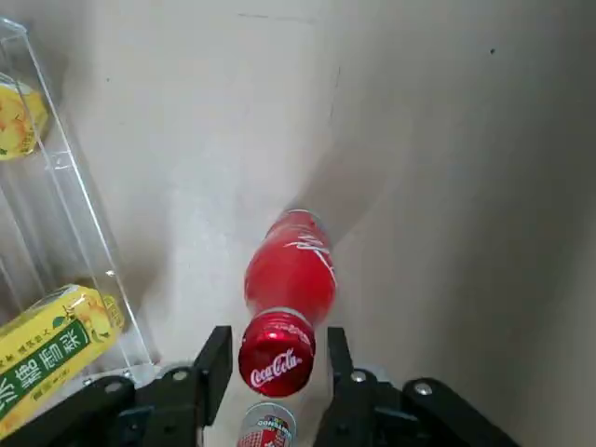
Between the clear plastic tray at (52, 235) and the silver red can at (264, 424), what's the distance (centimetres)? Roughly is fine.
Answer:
26
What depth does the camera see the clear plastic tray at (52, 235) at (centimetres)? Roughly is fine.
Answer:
32
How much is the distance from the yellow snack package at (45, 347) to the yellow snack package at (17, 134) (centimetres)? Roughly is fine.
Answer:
16
